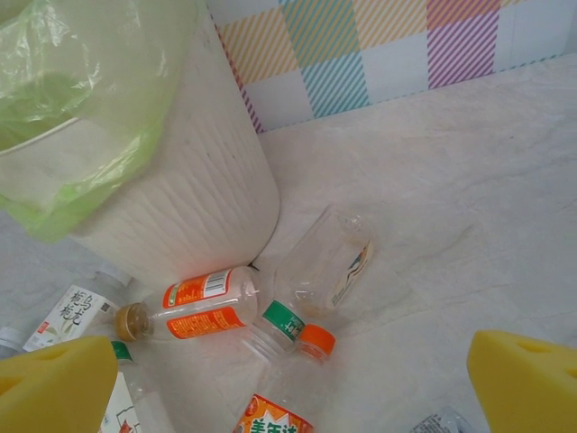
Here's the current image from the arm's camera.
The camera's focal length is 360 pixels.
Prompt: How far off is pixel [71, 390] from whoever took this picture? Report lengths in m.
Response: 0.076 m

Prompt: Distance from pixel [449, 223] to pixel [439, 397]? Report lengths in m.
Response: 0.171 m

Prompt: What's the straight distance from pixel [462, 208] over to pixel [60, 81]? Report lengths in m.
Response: 0.368 m

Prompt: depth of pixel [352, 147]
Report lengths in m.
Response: 0.486 m

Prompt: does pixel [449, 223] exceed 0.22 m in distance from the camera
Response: Yes

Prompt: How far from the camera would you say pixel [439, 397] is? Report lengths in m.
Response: 0.280 m

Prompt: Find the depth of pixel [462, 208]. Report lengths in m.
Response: 0.375 m

